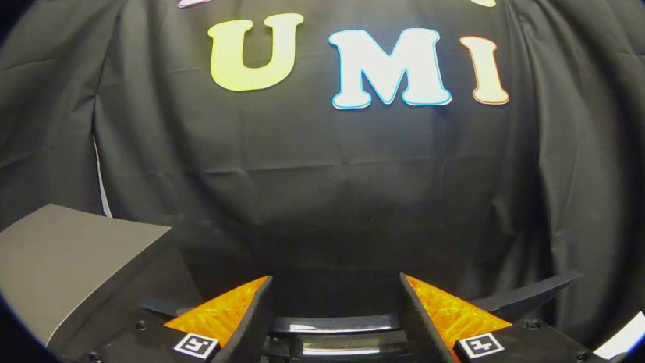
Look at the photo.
how far away is the point at (465, 123) from the camera in this shot
[mm]
=> 678 mm
Could you tell me how far apart the point at (476, 117) and the point at (346, 257) really are (mm)?
=> 659 mm
Depth reading at the point at (476, 117) (mm)?
=> 674 mm
how far between the point at (549, 162) and the point at (529, 160)
[mm]
=> 106 mm
